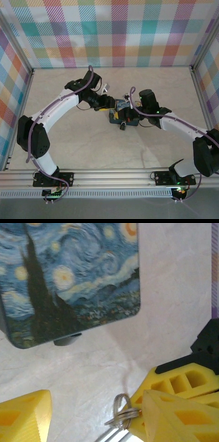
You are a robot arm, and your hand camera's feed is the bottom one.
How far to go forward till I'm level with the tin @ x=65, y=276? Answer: 4.6 inches
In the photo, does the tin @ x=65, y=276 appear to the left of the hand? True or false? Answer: True
